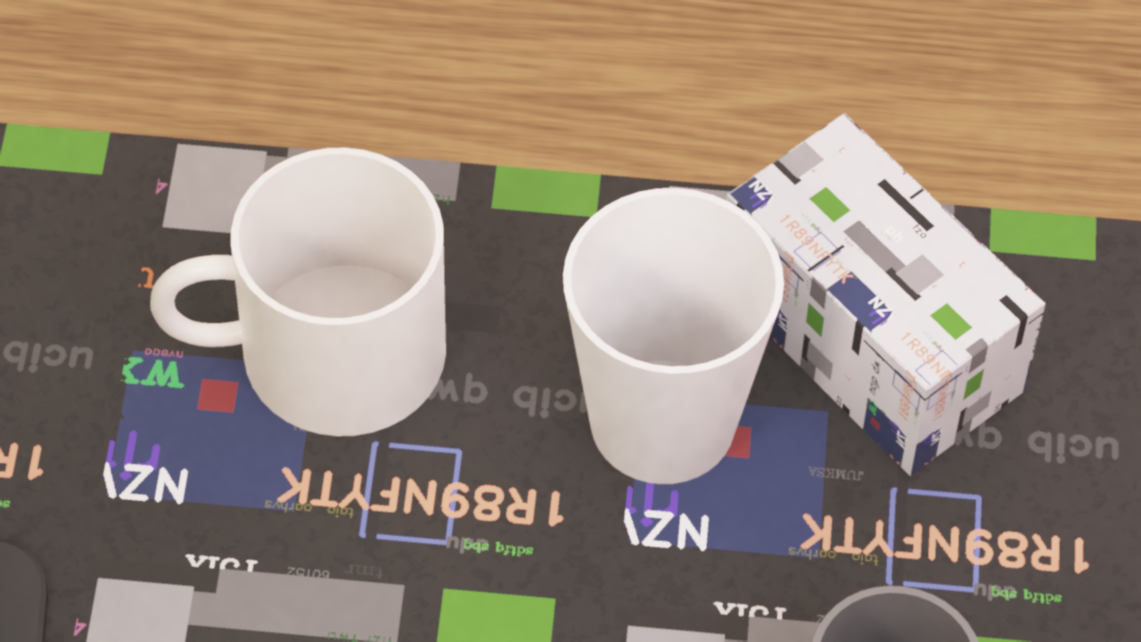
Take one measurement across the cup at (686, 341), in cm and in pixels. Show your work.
Physical span ≈ 8.4 cm
Opposite edges: (566, 298), (758, 367)
Span in pixels = sqrt((758 - 566)^2 + (367 - 298)^2) = 204 px
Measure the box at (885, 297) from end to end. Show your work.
Physical span ≈ 14.6 cm
Opposite edges: (760, 172), (998, 410)
Span in pixels = sqrt((998 - 760)^2 + (410 - 172)^2) = 337 px
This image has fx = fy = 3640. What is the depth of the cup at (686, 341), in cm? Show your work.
Distance = focal length * physical span / span in pixels = 3640 * 8.4 / 204 = 149.9 cm
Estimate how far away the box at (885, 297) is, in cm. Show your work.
Distance = focal length * physical span / span in pixels = 3640 * 14.6 / 337 = 157.7 cm
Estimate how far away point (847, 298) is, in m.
1.52
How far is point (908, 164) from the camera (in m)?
2.72
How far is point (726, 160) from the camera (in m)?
2.72
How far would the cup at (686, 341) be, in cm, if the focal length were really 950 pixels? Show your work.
Distance = focal length * physical span / span in pixels = 950 * 8.4 / 204 = 39.1 cm
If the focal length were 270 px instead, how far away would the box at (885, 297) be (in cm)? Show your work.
Distance = focal length * physical span / span in pixels = 270 * 14.6 / 337 = 11.7 cm
